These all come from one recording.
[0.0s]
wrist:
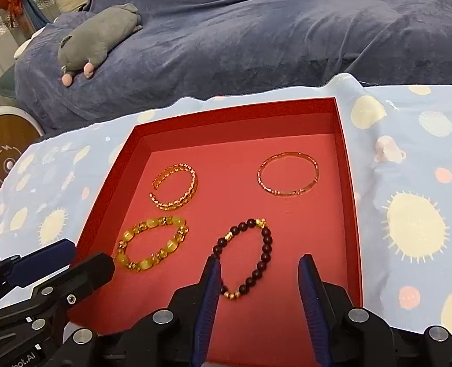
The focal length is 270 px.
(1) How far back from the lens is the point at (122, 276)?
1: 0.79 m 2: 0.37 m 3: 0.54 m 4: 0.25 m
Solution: 4
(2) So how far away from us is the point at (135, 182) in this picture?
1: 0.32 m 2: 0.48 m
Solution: 1
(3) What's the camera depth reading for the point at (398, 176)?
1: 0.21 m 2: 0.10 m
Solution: 1
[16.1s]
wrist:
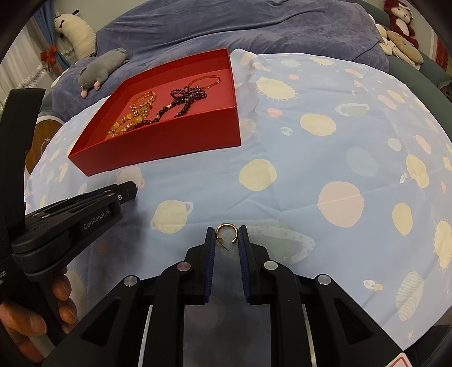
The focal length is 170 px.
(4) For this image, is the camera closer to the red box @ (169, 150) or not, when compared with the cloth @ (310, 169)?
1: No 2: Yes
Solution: 1
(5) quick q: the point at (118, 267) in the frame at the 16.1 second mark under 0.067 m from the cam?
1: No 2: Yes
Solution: 1
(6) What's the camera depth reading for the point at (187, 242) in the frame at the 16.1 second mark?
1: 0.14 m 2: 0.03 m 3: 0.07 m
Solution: 1
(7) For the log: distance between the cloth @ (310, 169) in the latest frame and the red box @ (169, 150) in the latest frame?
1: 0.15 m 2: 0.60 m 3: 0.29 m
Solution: 1
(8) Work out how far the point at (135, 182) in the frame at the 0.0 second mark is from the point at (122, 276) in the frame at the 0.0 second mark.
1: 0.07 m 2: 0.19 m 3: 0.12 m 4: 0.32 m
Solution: 3
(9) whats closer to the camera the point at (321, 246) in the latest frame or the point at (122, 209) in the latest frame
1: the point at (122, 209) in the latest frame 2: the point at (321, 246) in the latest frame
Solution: 2
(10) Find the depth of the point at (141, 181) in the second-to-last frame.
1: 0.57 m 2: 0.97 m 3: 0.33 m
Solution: 3
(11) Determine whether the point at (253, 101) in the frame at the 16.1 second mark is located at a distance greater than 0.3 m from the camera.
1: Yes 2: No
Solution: 2
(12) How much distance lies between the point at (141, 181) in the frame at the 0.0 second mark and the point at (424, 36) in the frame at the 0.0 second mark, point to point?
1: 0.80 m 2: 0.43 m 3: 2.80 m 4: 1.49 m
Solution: 1
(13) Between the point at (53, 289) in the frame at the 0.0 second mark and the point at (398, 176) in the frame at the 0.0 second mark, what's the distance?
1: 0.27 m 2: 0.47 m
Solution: 1
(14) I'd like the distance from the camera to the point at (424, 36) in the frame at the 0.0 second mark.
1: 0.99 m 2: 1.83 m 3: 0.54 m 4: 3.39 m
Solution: 3
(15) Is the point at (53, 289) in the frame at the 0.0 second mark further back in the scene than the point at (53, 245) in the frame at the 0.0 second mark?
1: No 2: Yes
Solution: 1
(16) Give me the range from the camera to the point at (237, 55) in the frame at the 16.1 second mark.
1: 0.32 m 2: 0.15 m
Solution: 1
